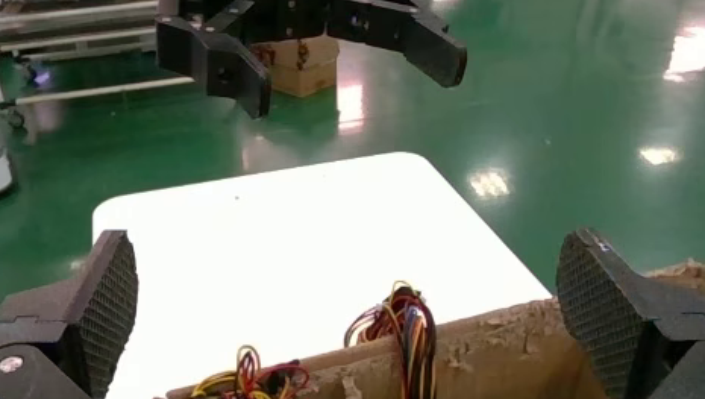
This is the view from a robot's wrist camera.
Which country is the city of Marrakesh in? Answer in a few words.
Morocco

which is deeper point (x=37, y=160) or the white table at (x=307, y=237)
Point (x=37, y=160).

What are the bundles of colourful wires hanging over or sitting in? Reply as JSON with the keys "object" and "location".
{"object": "bundles of colourful wires", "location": "at the edge of the cardboard box"}

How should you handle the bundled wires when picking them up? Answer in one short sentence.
Grip a bundle around its thicker part and lift slowly so that the wires don't snag or tangle.

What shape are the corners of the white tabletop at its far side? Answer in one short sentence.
The far corners of the white tabletop are rounded.

